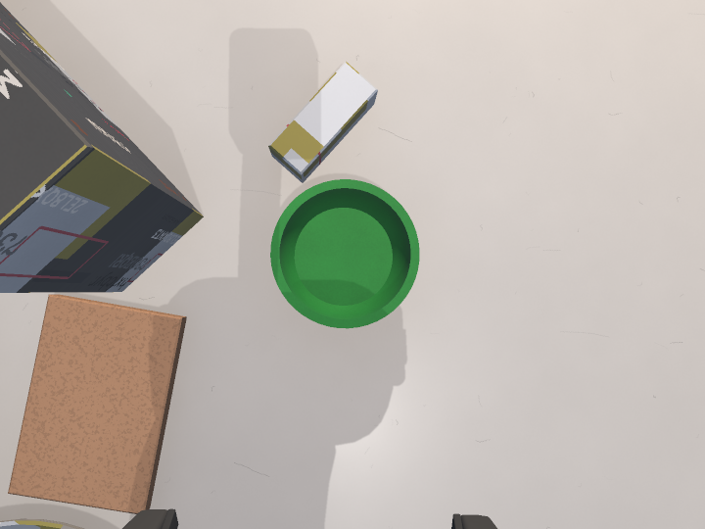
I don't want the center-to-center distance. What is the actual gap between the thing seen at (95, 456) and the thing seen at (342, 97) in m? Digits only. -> 0.081
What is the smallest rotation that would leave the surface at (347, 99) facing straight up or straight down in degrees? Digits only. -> 0
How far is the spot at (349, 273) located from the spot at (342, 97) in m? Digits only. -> 0.078
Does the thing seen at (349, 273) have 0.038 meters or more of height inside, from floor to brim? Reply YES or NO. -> NO.
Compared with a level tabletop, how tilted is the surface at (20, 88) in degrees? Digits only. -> 0
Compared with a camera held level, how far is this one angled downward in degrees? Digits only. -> 86
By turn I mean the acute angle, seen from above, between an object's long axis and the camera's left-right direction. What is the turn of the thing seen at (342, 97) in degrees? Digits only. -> 48
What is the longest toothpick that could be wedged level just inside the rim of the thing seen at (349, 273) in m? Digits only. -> 0.056
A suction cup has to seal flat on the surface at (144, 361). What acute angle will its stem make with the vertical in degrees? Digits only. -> 0
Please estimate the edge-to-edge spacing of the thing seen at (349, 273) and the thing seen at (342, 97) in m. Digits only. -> 0.008
